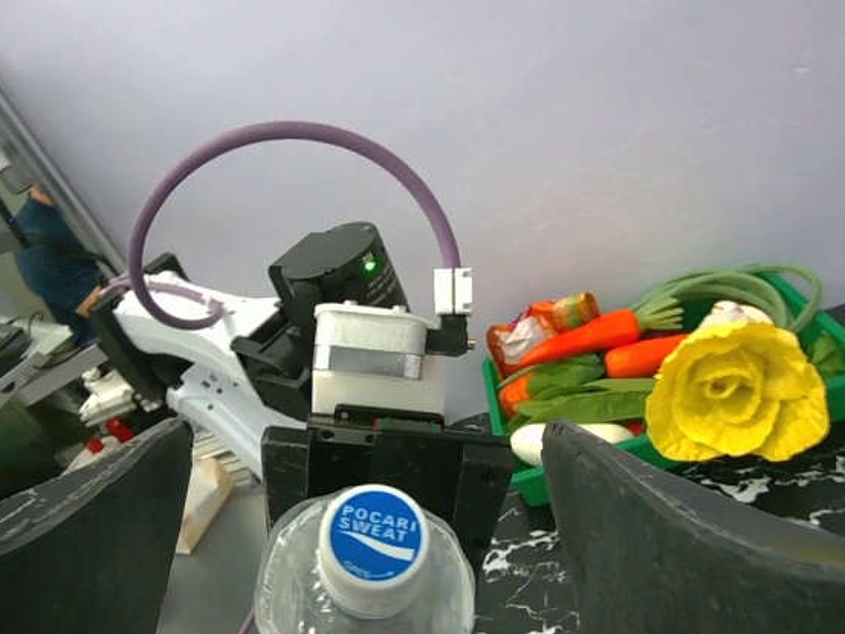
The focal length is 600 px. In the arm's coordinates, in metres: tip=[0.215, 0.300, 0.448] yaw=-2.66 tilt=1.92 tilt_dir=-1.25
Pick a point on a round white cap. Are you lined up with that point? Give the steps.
Round white cap: pixel (373, 543)
Going straight down, the gripper lands at: (413, 516)
Error right in the picture ~ -0.010 m
Error up in the picture ~ -0.007 m
Picture right, in the arm's axes = (cos(yaw), sin(yaw)) = (cos(-2.66), sin(-2.66)) = (-0.886, -0.463)
Picture up, in the arm's axes = (-sin(yaw), cos(yaw)) = (0.463, -0.886)
Move = error right * picture right + error up * picture up = -0.010 * (-0.886, -0.463) + (-0.007) * (0.463, -0.886) = (0.006, 0.011) m
Goal = tip + move = (0.215, 0.300) + (0.006, 0.011) = (0.221, 0.311) m
Distance to move = sqrt(0.006**2 + 0.011**2) = 0.013 m
Lined up (within 0.02 m)? 0.013 < 0.02, so yes
